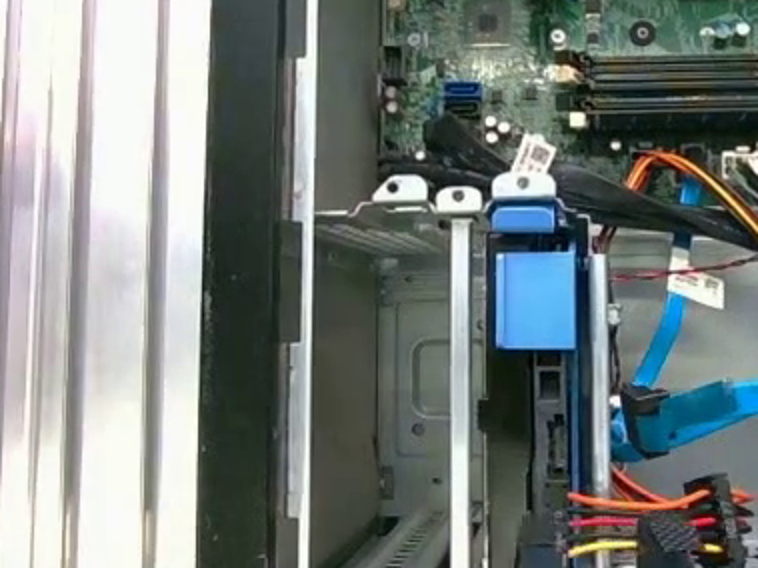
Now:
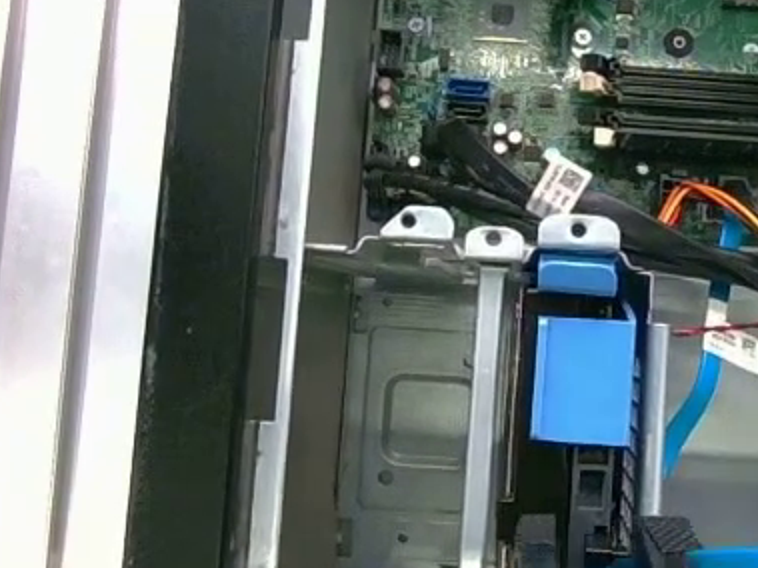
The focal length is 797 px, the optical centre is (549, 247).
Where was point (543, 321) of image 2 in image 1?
[499, 256]
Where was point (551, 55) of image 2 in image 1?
[531, 54]
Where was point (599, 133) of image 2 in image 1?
[573, 116]
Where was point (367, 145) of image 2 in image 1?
[380, 145]
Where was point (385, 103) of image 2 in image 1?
[391, 108]
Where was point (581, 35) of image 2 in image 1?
[556, 34]
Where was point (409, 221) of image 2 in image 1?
[393, 187]
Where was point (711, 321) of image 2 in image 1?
[674, 266]
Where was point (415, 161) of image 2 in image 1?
[421, 155]
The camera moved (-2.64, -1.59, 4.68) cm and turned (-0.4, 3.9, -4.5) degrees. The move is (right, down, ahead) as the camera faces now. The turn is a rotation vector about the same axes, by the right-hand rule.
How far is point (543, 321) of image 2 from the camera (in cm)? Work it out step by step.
Same point in image 1: (499, 256)
Lens distortion: small
Without the rotation = (499, 256) rotated by (0.4, -3.9, 4.5) degrees = (444, 244)
Parallax in x = 444 - 543 = -99 px
Pixels from centre = 444 - 549 = -105 px
Depth = (focal length * move right - pixels from centre * move ahead) / parallax = (797 * (-2.64) - (-105) * 4.68) / (-99) = (-2104.08 - (-491.4)) / (-99) = -1612.68 / (-99) = 16.3 cm
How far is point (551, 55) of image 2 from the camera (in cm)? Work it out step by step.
Same point in image 1: (531, 54)
Lens distortion: small
Without the rotation = (531, 54) rotated by (0.4, -3.9, 4.5) degrees = (492, 45)
Parallax in x = 492 - 551 = -59 px
Pixels from centre = 492 - 549 = -57 px
Depth = (focal length * move right - pixels from centre * move ahead) / parallax = (797 * (-2.64) - (-57) * 4.68) / (-59) = (-2104.08 - (-266.76)) / (-59) = -1837.32 / (-59) = 31.1 cm
